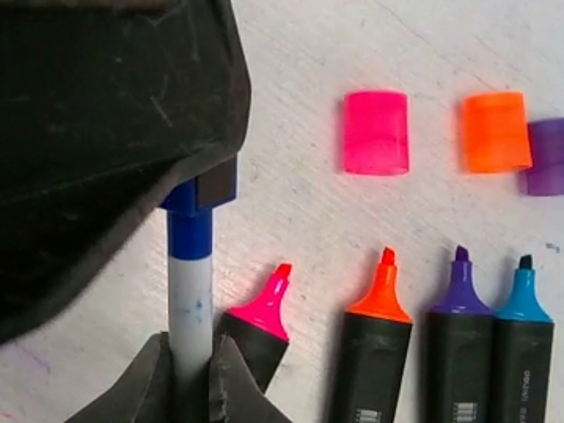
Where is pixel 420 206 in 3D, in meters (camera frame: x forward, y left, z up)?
(0.263, -0.056, 0.001)

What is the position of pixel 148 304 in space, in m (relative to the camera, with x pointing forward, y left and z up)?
(0.225, 0.050, -0.035)

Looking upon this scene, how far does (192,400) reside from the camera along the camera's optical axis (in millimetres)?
131

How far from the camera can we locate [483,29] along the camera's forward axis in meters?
0.283

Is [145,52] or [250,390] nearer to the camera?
[145,52]

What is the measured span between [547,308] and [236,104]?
0.220 meters

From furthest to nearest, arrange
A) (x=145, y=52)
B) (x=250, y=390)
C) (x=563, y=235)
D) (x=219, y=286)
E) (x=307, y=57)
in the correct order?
(x=563, y=235) → (x=307, y=57) → (x=219, y=286) → (x=250, y=390) → (x=145, y=52)

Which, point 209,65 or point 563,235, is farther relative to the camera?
point 563,235

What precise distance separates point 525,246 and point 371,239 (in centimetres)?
7.1

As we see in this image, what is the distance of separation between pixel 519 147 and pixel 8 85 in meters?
0.240

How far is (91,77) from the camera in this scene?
0.216 feet

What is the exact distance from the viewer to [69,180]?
65 millimetres

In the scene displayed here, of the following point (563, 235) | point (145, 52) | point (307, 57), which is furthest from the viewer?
point (563, 235)

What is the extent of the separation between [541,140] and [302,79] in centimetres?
10.2

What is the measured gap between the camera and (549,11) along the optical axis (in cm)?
29.4

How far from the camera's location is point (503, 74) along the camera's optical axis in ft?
0.927

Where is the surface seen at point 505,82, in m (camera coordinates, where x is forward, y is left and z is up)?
(0.282, -0.095, 0.054)

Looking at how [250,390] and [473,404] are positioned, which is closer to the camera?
[250,390]

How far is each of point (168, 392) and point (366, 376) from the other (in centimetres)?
12.5

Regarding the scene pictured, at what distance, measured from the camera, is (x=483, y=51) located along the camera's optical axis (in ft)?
0.923

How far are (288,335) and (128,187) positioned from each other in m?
0.175

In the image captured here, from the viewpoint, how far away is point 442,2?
279 millimetres

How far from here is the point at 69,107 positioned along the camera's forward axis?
6.3 cm
